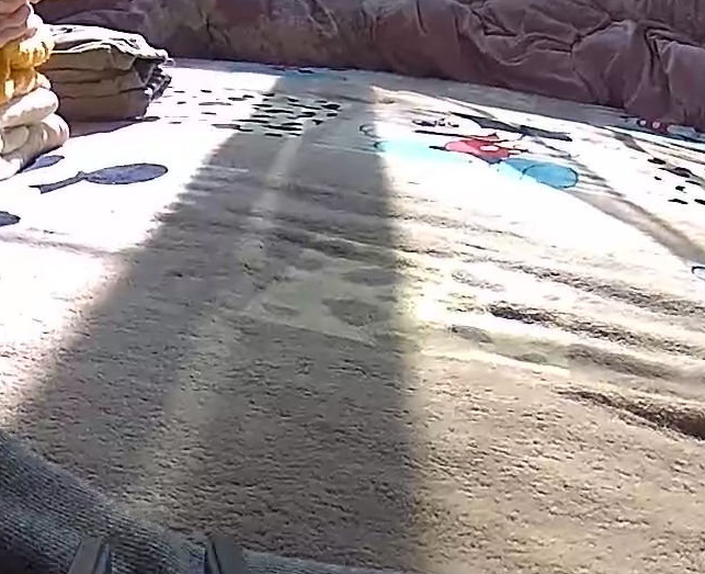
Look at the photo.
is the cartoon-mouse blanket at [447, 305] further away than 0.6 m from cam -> nope
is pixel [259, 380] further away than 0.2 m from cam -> yep
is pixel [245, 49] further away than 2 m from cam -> nope
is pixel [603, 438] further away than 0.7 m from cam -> nope
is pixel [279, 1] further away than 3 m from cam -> nope
